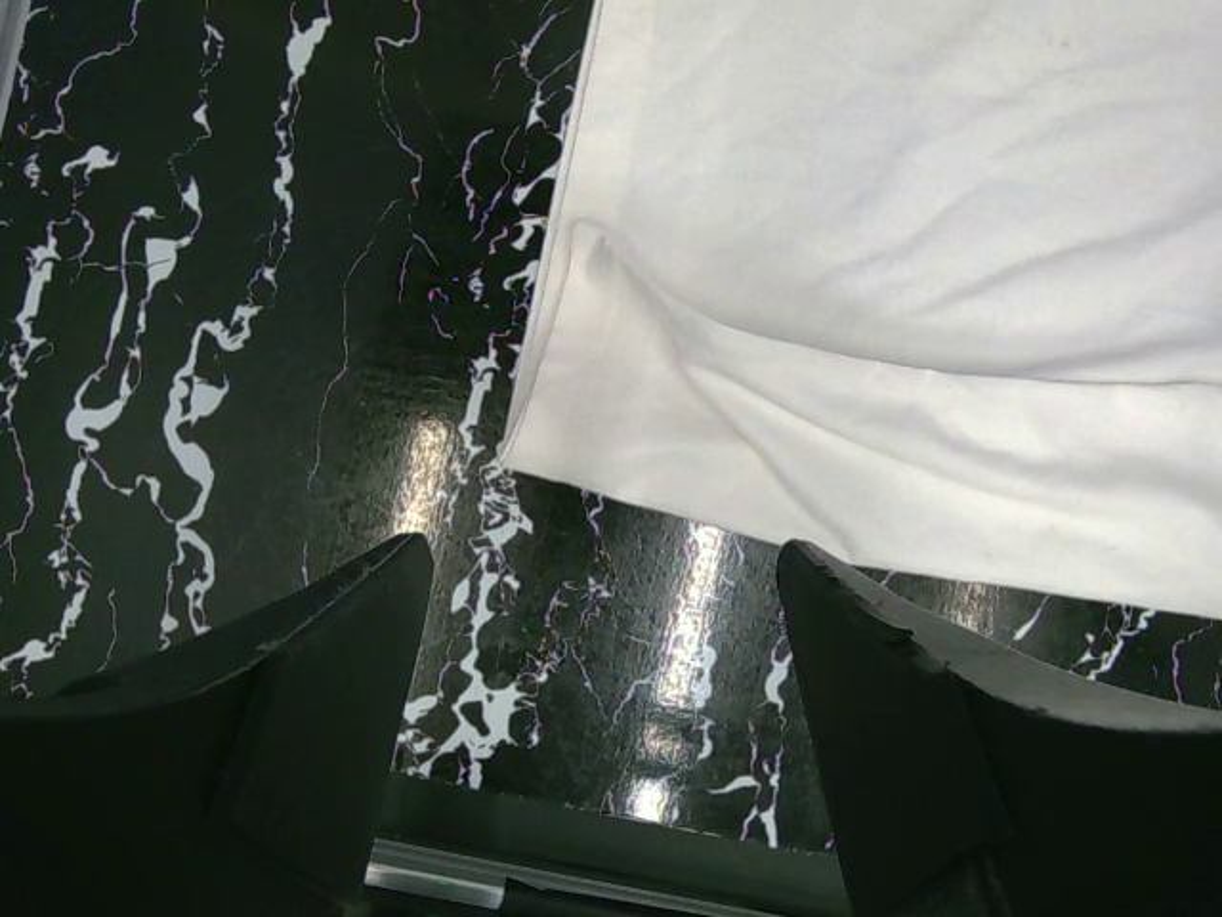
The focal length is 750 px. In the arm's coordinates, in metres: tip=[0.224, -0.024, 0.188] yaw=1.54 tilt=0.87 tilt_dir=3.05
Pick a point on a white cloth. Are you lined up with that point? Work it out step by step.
White cloth: at (881, 287)
Spot straight below the gripper: (579, 509)
Error right in the image ≈ 0.135 m
Error up in the image ≈ 0.100 m
Image right, in the arm's axes = (cos(yaw), sin(yaw)) = (cos(1.54), sin(1.54)) = (0.031, 1.000)
Image up, in the arm's axes = (-sin(yaw), cos(yaw)) = (-1.000, 0.031)
Move = error right × image right + error up × image up = 0.135 × (0.031, 1.000) + 0.100 × (-1.000, 0.031) = (-0.096, 0.138) m
Target = tip + move = (0.224, -0.024) + (-0.096, 0.138) = (0.128, 0.114) m
Length of the move = √((-0.096)² + 0.138²) = 0.168 m
Lined up (within 0.02 m)? 0.168 ≥ 0.02, so no
